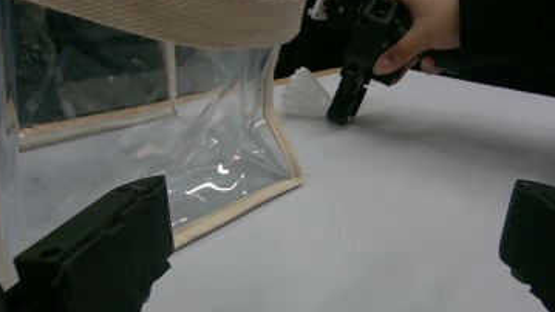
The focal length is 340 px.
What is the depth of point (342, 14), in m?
0.354
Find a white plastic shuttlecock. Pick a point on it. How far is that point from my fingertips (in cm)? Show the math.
Where the fingertips would meet: at (333, 200), depth ~ 11.4 cm
White plastic shuttlecock: at (305, 96), depth ~ 42.0 cm
Ahead = object depth - fingertip depth = 42.0 - 11.4 = 30.6 cm
Right of the fingertips ~ -0.9 cm
Down from the fingertips ~ -10.9 cm
Straight-line distance = sqrt(ahead**2 + right**2 + down**2) = sqrt(30.6**2 + (-0.9)**2 + (-10.9)**2) = 32.5 cm
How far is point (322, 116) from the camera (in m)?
0.432
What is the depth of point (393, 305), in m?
0.180
